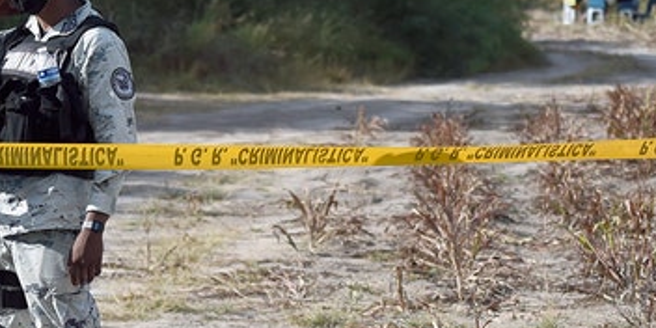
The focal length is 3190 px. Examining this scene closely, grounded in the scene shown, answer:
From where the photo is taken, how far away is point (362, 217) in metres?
19.8

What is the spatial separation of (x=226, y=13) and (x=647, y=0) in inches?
1053

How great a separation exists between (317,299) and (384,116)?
16.5 m

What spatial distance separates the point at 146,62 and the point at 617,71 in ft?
27.0

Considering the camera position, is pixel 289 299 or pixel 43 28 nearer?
pixel 43 28

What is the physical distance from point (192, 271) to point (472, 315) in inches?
96.0

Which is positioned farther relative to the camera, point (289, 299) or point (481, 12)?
point (481, 12)

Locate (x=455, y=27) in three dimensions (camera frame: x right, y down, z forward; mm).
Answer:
(1772, -1902, 44274)

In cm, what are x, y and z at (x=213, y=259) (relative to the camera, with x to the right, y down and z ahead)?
(-63, 53, 1771)

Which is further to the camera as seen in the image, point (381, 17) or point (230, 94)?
point (381, 17)

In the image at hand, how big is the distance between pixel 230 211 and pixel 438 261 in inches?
174

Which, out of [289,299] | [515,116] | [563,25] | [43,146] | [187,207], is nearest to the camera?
[43,146]

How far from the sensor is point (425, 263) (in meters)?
16.8

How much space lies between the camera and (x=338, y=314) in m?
15.1

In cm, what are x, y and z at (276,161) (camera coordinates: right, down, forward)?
(-18, -1, 1124)

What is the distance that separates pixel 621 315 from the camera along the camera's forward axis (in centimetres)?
1468

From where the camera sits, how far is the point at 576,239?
55.8 feet

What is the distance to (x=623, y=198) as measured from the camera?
19.0 metres

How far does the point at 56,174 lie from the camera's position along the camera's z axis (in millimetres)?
9205

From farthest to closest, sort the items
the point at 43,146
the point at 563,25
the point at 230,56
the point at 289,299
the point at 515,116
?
the point at 563,25
the point at 230,56
the point at 515,116
the point at 289,299
the point at 43,146

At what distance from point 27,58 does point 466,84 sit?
32.3 m

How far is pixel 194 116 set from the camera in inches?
1250

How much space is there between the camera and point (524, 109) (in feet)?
111
